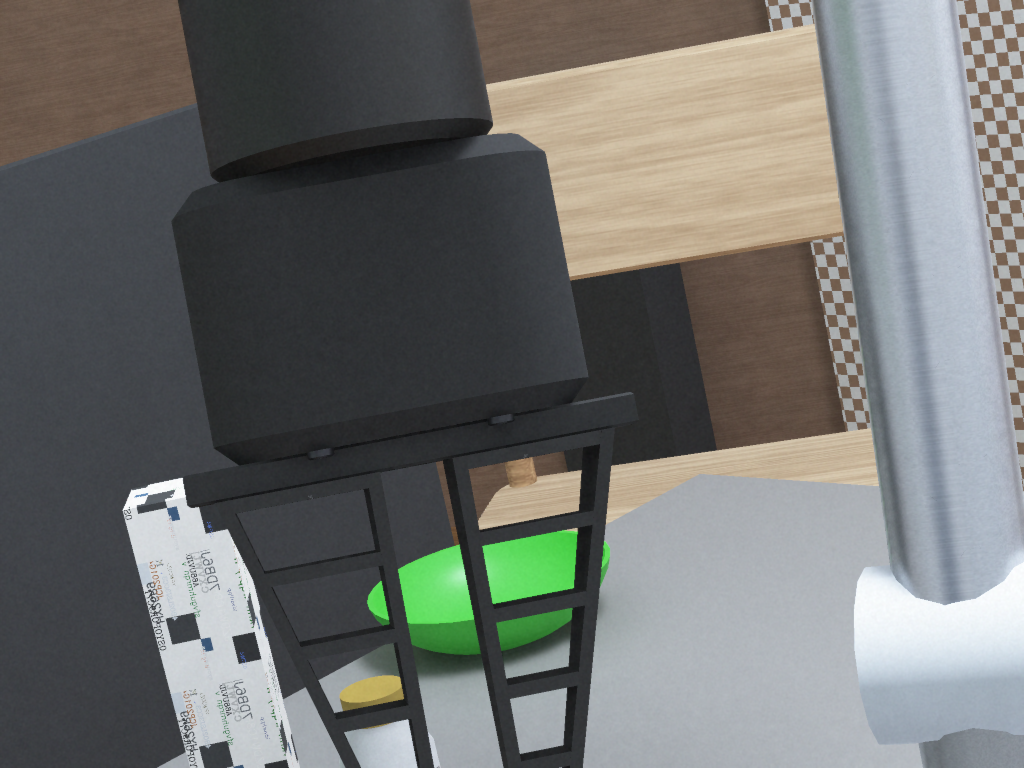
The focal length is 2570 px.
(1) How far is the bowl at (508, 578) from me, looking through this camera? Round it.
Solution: 1.6m
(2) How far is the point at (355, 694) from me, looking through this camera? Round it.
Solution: 1.2m
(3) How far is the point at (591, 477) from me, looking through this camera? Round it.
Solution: 0.5m
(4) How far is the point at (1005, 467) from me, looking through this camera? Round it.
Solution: 0.9m
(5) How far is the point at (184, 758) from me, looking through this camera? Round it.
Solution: 1.4m
